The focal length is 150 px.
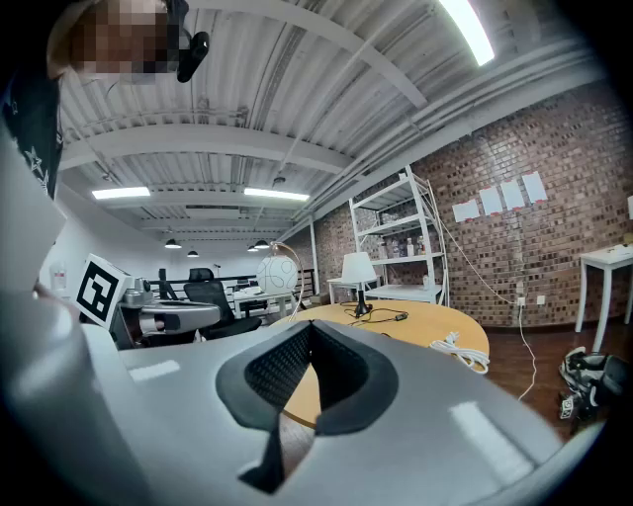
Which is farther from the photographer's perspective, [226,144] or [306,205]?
[306,205]

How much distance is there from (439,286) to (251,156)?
3.21 meters

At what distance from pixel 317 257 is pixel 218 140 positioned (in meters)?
3.25

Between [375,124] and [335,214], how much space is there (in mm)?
1940

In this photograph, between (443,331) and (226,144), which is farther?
(226,144)

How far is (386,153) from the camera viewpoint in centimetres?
176.5

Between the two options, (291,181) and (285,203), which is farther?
(285,203)

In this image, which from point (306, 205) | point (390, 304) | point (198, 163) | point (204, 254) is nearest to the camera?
point (390, 304)

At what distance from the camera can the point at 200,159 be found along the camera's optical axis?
71.05 inches

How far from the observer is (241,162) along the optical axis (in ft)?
6.99

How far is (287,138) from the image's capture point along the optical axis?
1736 mm

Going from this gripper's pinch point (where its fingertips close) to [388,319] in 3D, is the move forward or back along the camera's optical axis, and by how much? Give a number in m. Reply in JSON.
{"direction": "forward", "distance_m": 0.525}

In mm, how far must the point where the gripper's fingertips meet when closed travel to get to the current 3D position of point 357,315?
717

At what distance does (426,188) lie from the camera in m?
1.52

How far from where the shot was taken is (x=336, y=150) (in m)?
2.17

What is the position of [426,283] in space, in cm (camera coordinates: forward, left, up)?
(135.0, -119.1, -38.3)

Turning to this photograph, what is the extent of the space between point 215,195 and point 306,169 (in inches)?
77.50

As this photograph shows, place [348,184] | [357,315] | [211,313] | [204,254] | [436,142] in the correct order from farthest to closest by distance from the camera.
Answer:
[204,254], [348,184], [436,142], [357,315], [211,313]

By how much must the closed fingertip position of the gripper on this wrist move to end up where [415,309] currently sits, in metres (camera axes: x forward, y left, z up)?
(0.576, -0.552, -0.287)

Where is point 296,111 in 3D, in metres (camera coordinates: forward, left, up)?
(1.411, 0.233, 1.652)

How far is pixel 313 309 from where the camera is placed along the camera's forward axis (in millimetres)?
995

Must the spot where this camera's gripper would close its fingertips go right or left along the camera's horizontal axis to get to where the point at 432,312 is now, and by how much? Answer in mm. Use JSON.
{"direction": "right", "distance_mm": 587}

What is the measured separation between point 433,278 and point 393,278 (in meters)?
0.95

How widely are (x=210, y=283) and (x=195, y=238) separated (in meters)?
3.99

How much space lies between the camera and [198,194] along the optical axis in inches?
98.90

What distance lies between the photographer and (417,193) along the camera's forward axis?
121.8cm

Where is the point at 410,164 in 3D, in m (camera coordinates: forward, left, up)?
(1.716, -1.341, 1.169)
